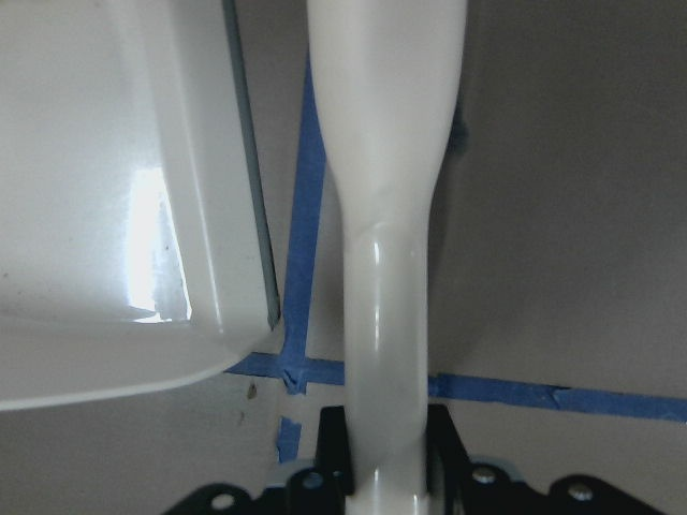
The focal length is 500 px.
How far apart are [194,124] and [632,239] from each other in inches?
6.22

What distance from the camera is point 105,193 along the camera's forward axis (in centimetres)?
17.3

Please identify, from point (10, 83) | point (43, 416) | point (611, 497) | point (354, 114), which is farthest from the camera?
point (43, 416)

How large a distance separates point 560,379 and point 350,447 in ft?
0.314

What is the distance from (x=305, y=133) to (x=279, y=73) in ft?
0.070

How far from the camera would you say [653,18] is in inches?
6.39

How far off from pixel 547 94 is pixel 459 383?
10.8cm

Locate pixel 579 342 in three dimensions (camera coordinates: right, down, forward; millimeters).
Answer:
(87, 32, 185)

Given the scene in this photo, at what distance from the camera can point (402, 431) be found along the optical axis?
131 millimetres

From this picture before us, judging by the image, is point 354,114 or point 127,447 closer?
point 354,114

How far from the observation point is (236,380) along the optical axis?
189mm

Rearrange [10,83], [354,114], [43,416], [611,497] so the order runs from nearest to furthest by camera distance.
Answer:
[611,497], [354,114], [10,83], [43,416]

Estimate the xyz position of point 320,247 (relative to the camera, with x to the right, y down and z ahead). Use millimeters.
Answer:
(-9, -4, 181)

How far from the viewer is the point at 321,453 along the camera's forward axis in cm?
12.8

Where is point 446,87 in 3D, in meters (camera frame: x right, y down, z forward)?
(0.026, -0.044, 0.130)

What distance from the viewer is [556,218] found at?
0.580ft

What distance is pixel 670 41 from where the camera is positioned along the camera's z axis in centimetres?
16.5

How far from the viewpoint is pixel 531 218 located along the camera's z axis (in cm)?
17.6

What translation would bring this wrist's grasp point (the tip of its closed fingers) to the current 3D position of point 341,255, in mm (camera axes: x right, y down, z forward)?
(-13, -58, 21)

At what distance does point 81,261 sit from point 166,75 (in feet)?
0.231

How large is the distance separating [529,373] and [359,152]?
0.113 m

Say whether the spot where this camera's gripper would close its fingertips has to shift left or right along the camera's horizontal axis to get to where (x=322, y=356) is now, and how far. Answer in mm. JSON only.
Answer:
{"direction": "left", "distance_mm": 21}

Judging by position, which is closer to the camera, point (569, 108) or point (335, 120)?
point (335, 120)

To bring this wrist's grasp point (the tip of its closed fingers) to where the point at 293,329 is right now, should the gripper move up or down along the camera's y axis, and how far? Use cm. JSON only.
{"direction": "up", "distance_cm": 3.1}

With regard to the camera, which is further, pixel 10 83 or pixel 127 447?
pixel 127 447

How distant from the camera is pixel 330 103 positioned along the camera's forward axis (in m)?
0.130

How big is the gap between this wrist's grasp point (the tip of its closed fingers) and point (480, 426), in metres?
0.051
